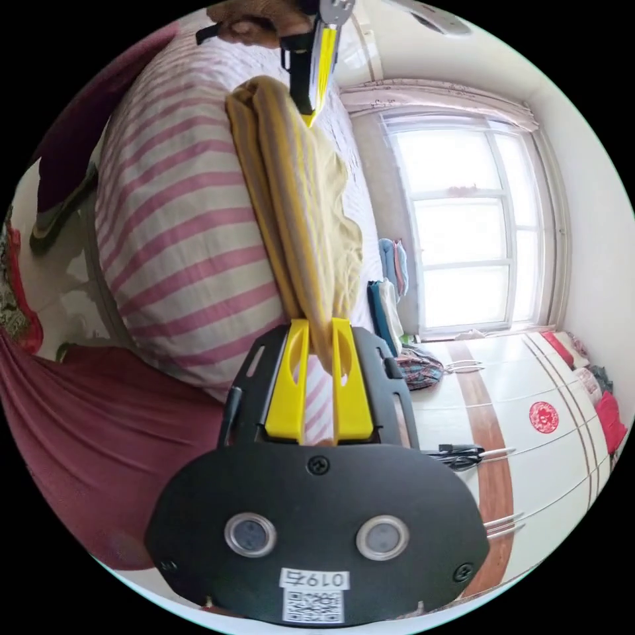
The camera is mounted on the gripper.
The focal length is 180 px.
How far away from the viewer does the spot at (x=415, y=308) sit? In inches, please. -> Around 106.4 in.
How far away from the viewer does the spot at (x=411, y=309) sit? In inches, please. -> Around 107.0 in.
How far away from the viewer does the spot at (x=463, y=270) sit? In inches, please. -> Around 89.8 in.
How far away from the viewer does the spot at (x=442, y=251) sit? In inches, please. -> Around 91.1 in.
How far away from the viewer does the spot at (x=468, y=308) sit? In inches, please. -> Around 95.3 in.
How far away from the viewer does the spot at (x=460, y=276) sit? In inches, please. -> Around 92.0 in.
